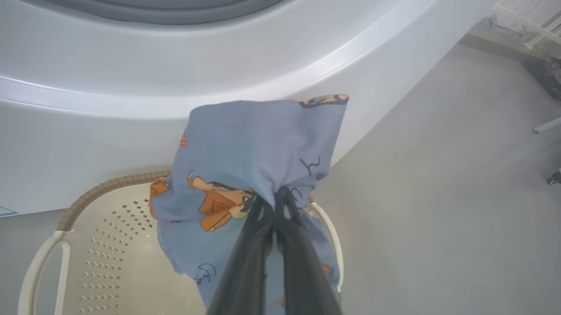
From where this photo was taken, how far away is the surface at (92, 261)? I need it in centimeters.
24.9
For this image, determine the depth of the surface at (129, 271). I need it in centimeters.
29.9
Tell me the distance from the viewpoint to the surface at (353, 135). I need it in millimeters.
311
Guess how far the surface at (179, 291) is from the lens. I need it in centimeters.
30.9
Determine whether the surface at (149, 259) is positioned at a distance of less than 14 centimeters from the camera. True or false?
false
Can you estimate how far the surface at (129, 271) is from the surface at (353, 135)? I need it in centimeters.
37.5
